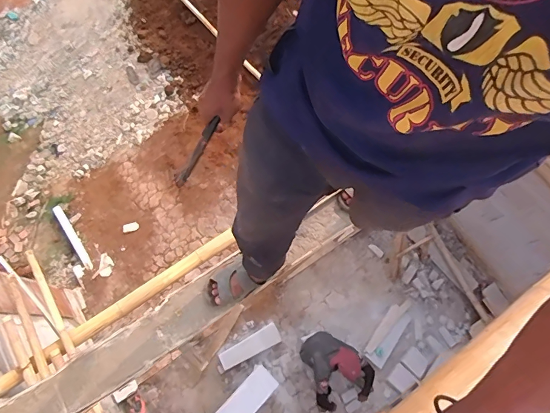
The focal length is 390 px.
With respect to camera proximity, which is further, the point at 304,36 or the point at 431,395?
the point at 431,395

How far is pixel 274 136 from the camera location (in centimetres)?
58.0

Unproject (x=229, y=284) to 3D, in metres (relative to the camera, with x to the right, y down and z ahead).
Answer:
(-0.141, 0.232, 1.188)

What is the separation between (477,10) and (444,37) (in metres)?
0.033

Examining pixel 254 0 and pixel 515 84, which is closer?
pixel 515 84

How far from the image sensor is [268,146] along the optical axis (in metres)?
0.600

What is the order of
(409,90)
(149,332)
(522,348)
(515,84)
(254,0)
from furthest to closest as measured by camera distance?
(149,332) → (254,0) → (522,348) → (409,90) → (515,84)

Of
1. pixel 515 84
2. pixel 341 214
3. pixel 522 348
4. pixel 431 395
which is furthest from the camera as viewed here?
pixel 341 214

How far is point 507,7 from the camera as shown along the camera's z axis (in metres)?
0.216

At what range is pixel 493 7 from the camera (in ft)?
0.718

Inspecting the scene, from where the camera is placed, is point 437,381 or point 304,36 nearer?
point 304,36

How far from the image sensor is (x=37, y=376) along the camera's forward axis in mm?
2024

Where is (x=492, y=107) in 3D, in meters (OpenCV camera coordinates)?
(0.130, -0.061, 0.247)

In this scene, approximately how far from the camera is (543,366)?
0.343 m

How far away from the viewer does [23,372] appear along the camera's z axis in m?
2.021

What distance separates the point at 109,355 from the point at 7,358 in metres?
1.540

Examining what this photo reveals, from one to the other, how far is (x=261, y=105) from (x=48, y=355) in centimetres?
209.2

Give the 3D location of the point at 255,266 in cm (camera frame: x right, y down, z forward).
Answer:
(-5.9, 16.2, 109.2)

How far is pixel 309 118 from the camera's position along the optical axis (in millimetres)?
513

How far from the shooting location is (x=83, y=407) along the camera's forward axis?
3.612ft

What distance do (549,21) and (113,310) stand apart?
94.86 inches

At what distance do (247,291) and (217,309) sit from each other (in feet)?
0.352

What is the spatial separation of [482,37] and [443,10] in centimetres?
3.2
